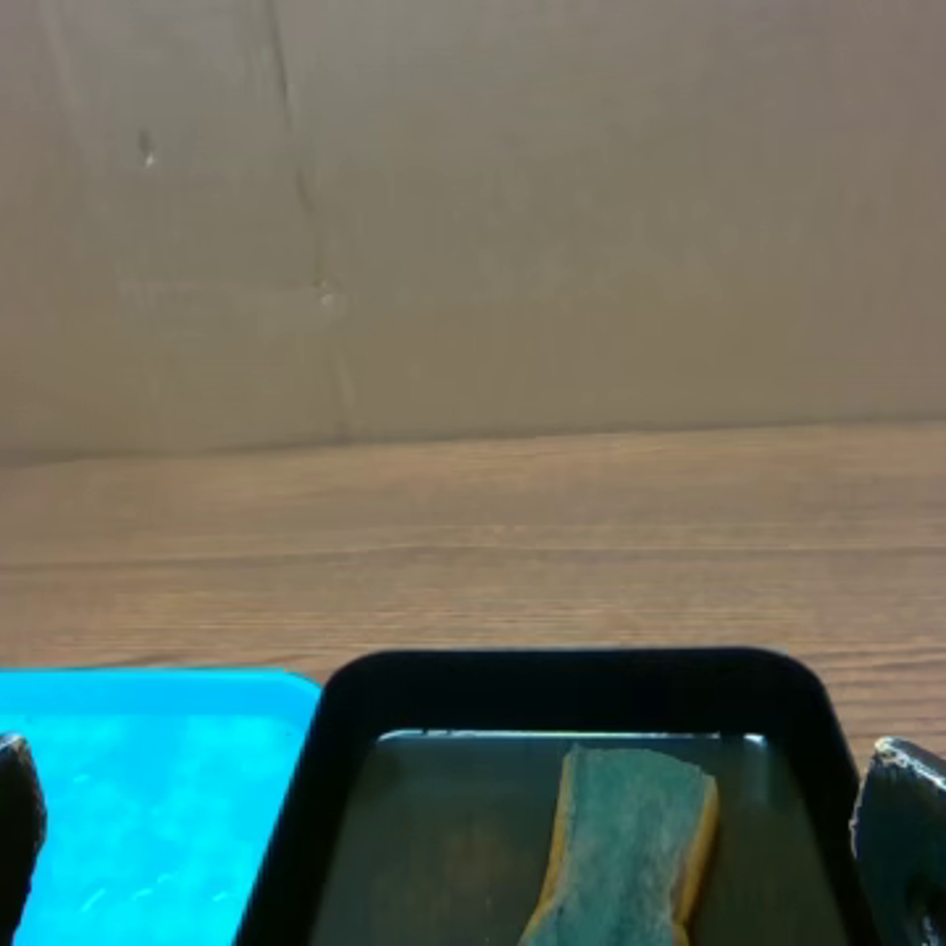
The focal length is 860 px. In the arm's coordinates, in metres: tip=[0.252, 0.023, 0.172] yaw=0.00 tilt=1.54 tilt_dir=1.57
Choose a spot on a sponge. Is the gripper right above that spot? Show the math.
Sponge: pixel (637, 800)
Where the gripper would land: below the image
Offset right in the image ≈ 0.048 m
Offset up in the image ≈ 0.134 m
Image right, in the arm's axes = (cos(yaw), sin(yaw)) = (cos(0.00), sin(0.00)) = (1.000, 0.000)
Image up, in the arm's axes = (-sin(yaw), cos(yaw)) = (0.000, 1.000)
Move = offset right · image right + offset up · image up = 0.048 · (1.000, 0.000) + 0.134 · (0.000, 1.000) = (0.048, 0.134) m
New position = tip + move = (0.252, 0.023) + (0.048, 0.134) = (0.300, 0.157) m
Distance to move = √(0.048² + 0.134²) = 0.142 m
Lined up (within 0.02 m)? 0.142 ≥ 0.02, so no
